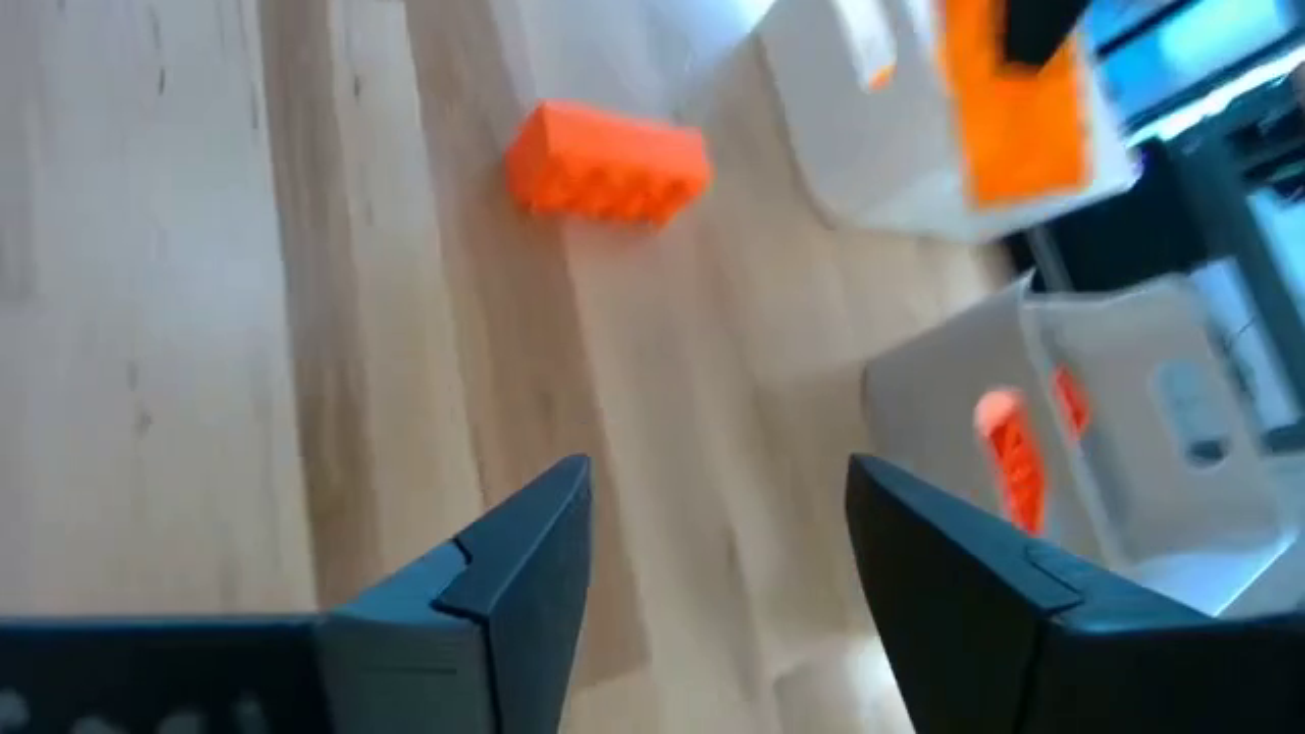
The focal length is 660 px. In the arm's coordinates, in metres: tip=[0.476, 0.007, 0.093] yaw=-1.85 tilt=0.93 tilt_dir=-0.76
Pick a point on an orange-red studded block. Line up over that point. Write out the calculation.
Orange-red studded block: pixel (600, 164)
Spot straight below the gripper: (517, 557)
Error right in the image ~ 0.005 m
Error up in the image ~ 0.121 m
Image right, in the arm's axes = (cos(yaw), sin(yaw)) = (cos(-1.85), sin(-1.85)) = (-0.276, -0.961)
Image up, in the arm's axes = (-sin(yaw), cos(yaw)) = (0.961, -0.276)
Move = error right * image right + error up * image up = 0.005 * (-0.276, -0.961) + 0.121 * (0.961, -0.276) = (0.115, -0.038) m
New position = tip + move = (0.476, 0.007) + (0.115, -0.038) = (0.591, -0.031) m
Length of the move = sqrt(0.115**2 + (-0.038)**2) = 0.121 m
Lined up before the move (within 0.02 m)? 0.121 >= 0.02, so no
